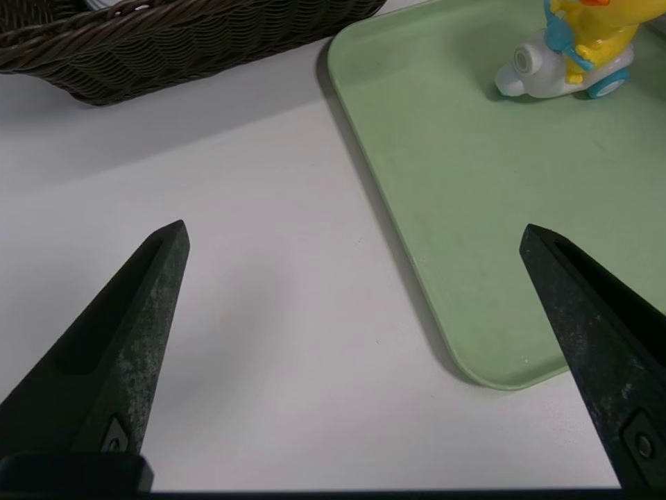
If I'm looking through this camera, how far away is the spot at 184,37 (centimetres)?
25.9
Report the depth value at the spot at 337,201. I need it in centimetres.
29.9
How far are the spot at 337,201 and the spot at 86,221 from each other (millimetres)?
167
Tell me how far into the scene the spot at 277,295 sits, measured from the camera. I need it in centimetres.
28.0
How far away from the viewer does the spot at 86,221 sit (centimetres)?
29.0
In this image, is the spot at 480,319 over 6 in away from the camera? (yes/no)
yes
